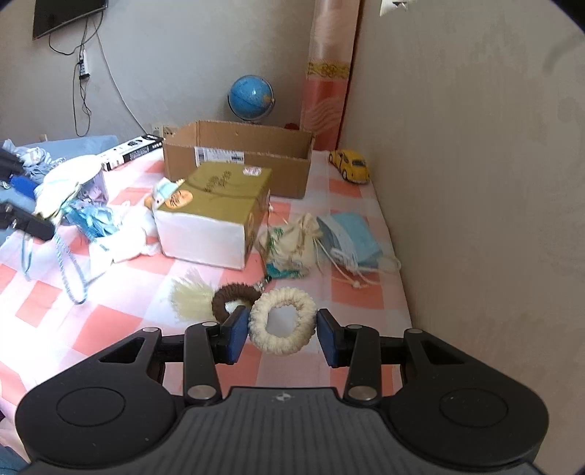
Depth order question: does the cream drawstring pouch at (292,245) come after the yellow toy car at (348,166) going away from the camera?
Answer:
No.
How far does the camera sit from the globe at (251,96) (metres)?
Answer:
1.028 m.
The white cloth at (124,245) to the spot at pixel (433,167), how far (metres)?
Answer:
0.343 m.
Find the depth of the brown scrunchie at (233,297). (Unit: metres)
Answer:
0.230 m.
